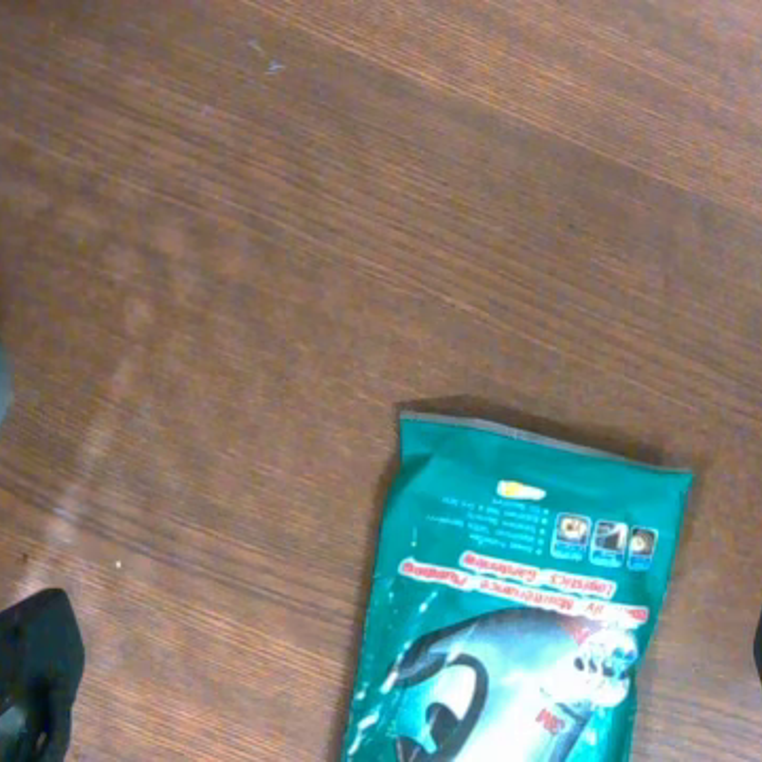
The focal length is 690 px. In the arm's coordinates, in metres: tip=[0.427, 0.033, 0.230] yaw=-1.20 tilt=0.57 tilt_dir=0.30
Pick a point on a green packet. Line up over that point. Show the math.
Green packet: pixel (532, 521)
Spot straight below the gripper: (397, 506)
Offset right in the picture ≈ 0.062 m
Offset up in the picture ≈ -0.006 m
Picture right, in the arm's axes = (cos(yaw), sin(yaw)) = (cos(-1.20), sin(-1.20)) = (0.362, -0.932)
Picture up, in the arm's axes = (-sin(yaw), cos(yaw)) = (0.932, 0.362)
Move = offset right · picture right + offset up · picture up = 0.062 · (0.362, -0.932) + (-0.006) · (0.932, 0.362) = (0.017, -0.060) m
Target = tip + move = (0.427, 0.033) + (0.017, -0.060) = (0.444, -0.027) m
Length of the move = √(0.017² + (-0.060)²) = 0.062 m
Lined up before the move (within 0.02 m)? 0.062 ≥ 0.02, so no
